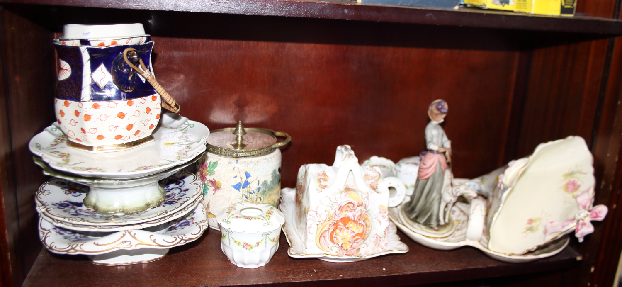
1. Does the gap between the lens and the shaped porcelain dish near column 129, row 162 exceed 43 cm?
Yes.
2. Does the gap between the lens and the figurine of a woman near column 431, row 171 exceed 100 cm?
No.
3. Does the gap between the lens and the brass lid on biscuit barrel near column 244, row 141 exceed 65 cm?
Yes.
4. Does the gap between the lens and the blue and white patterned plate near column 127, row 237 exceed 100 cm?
No.
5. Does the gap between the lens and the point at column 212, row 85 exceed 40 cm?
Yes.
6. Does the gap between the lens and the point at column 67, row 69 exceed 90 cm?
No.
